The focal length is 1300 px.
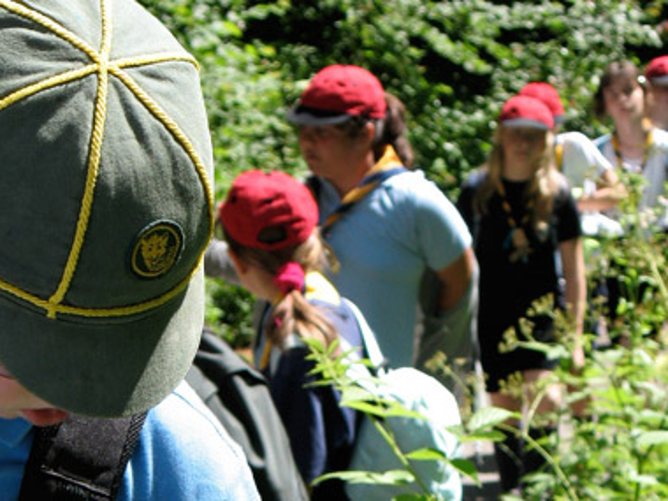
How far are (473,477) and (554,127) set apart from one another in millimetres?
3636

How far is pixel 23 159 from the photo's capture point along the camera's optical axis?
115cm

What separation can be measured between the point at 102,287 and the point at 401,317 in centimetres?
325

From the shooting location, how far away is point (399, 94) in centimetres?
875

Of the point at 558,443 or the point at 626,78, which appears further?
the point at 626,78

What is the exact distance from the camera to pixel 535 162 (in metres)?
5.32

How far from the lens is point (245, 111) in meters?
7.37

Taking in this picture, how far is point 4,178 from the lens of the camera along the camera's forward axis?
1.16m

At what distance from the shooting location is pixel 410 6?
9.13 meters

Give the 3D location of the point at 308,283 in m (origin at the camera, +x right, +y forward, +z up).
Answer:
(-0.07, 3.52, -0.09)

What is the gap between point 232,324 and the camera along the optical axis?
23.7 feet

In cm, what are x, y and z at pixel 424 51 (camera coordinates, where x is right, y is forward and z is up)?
(63, 903, 138)

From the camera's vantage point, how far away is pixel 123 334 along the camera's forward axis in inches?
50.5

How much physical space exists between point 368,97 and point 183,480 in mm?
3282

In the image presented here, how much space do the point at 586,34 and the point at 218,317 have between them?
166 inches

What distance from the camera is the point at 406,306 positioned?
446 cm

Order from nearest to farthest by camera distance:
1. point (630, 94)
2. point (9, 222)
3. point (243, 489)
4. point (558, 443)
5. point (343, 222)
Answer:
point (9, 222), point (243, 489), point (558, 443), point (343, 222), point (630, 94)

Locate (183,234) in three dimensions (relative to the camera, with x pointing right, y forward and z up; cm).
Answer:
(-14, 123, 1)

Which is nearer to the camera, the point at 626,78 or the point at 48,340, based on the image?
the point at 48,340

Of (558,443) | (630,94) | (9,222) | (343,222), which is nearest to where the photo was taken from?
(9,222)

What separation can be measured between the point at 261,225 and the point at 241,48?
5189 millimetres

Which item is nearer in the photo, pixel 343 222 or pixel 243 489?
pixel 243 489

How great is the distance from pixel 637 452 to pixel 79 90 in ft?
6.46
